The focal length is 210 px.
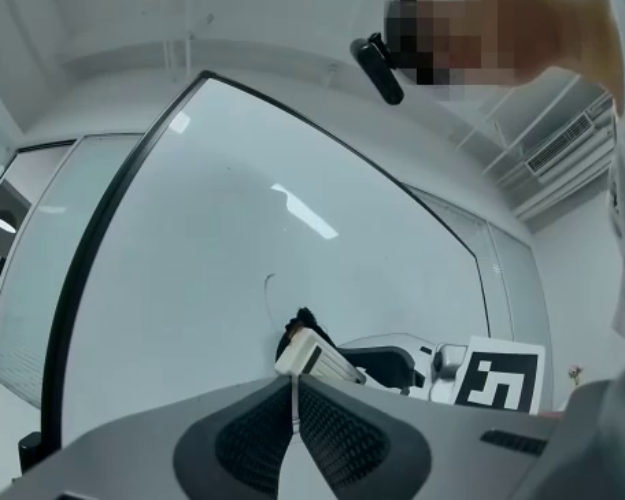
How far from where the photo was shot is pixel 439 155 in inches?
73.39

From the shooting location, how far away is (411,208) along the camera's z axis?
0.562m

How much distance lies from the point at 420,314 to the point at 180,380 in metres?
0.431

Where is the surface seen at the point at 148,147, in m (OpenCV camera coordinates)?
(-0.194, -0.133, 0.200)

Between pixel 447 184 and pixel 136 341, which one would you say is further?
pixel 447 184

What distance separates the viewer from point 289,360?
17.5 cm

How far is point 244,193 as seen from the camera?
0.841 ft

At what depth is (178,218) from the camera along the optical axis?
0.196m

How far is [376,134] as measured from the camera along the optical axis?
1639 mm

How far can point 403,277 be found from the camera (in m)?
0.403

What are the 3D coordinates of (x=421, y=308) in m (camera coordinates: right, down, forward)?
(0.234, 0.120, 0.406)

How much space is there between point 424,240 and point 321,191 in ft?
1.153

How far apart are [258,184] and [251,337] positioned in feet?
0.654

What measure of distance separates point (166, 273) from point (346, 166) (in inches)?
15.33

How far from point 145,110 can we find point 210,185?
1702 mm

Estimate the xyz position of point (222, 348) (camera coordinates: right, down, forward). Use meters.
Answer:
(-0.086, 0.094, 0.172)

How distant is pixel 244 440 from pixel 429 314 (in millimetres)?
474

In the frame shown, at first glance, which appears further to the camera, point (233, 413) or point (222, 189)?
point (222, 189)

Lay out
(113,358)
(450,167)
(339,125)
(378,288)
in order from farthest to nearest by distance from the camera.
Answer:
(450,167), (339,125), (378,288), (113,358)

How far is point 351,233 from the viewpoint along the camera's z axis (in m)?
0.351

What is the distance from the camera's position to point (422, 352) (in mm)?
181

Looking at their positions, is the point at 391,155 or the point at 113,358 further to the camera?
the point at 391,155

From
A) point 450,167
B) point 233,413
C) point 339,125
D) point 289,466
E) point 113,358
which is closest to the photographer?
point 233,413
